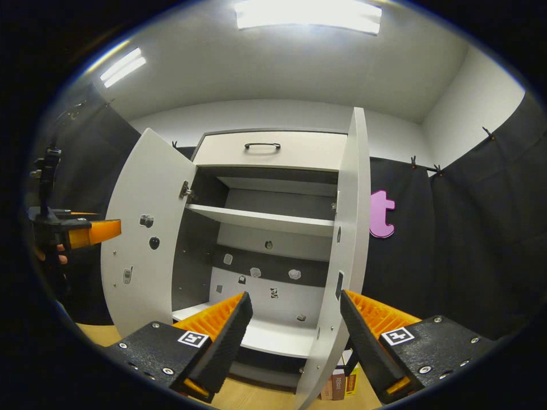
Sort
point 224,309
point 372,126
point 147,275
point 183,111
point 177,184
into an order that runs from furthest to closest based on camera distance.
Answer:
1. point 183,111
2. point 372,126
3. point 177,184
4. point 147,275
5. point 224,309

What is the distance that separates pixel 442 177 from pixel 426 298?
0.793 metres

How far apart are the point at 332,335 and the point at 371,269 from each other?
62.8 centimetres

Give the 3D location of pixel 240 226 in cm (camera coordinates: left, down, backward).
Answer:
(14.7, 10.8, -78.2)

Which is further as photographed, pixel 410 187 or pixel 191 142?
pixel 191 142

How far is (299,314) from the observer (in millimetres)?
614

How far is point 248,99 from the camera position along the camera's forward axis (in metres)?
2.445

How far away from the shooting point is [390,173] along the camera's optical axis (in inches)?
32.83

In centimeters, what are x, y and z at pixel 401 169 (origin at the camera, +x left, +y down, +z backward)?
(-72.3, -24.0, -82.8)

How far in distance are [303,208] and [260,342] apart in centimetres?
60.4

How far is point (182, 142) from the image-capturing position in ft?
7.717

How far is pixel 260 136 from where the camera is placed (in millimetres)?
590

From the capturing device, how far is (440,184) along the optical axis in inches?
28.57

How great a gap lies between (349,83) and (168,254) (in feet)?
8.795

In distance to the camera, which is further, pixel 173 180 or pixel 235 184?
pixel 235 184

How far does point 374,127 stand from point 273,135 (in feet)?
6.672

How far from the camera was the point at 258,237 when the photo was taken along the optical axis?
750 mm

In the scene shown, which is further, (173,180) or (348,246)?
(173,180)

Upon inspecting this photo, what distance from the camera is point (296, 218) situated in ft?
1.510

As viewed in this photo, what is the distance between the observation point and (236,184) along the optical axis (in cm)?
75.7

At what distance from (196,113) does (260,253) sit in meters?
2.976

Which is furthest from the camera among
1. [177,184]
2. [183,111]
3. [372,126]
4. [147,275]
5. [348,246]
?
[183,111]

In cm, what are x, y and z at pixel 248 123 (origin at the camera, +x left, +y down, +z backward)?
(36.5, -125.2, -224.5)
